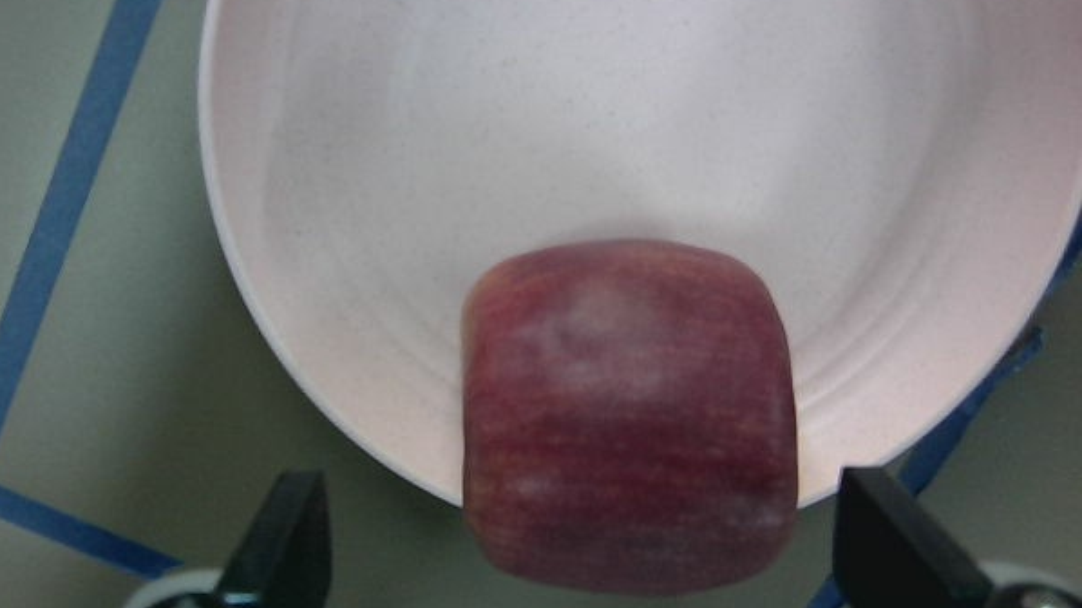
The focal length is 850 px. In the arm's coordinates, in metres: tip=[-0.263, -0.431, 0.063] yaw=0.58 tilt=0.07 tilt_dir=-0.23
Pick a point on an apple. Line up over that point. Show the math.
Apple: pixel (630, 409)
Where the gripper would land: (578, 493)
Gap right in the picture ≈ 0.008 m
Gap up in the picture ≈ 0.018 m
Picture right, in the arm's axes = (cos(yaw), sin(yaw)) = (cos(0.58), sin(0.58)) = (0.836, 0.548)
Picture up, in the arm's axes = (-sin(yaw), cos(yaw)) = (-0.548, 0.836)
Move = gap right × picture right + gap up × picture up = 0.008 × (0.836, 0.548) + 0.018 × (-0.548, 0.836) = (-0.003, 0.019) m
New position = tip + move = (-0.263, -0.431) + (-0.003, 0.019) = (-0.266, -0.412) m
Distance to move = √((-0.003)² + 0.019²) = 0.019 m
Lined up before moving (within 0.02 m)? 0.019 < 0.02, so yes
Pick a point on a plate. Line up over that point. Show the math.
Plate: pixel (802, 66)
Where the gripper would land: (578, 493)
Gap right in the picture ≈ 0.059 m
Gap up in the picture ≈ 0.077 m
Picture right, in the arm's axes = (cos(yaw), sin(yaw)) = (cos(0.58), sin(0.58)) = (0.836, 0.548)
Picture up, in the arm's axes = (-sin(yaw), cos(yaw)) = (-0.548, 0.836)
Move = gap right × picture right + gap up × picture up = 0.059 × (0.836, 0.548) + 0.077 × (-0.548, 0.836) = (0.007, 0.097) m
New position = tip + move = (-0.263, -0.431) + (0.007, 0.097) = (-0.256, -0.334) m
Distance to move = √(0.007² + 0.097²) = 0.097 m
Lined up before moving (within 0.02 m)? 0.097 ≥ 0.02, so no
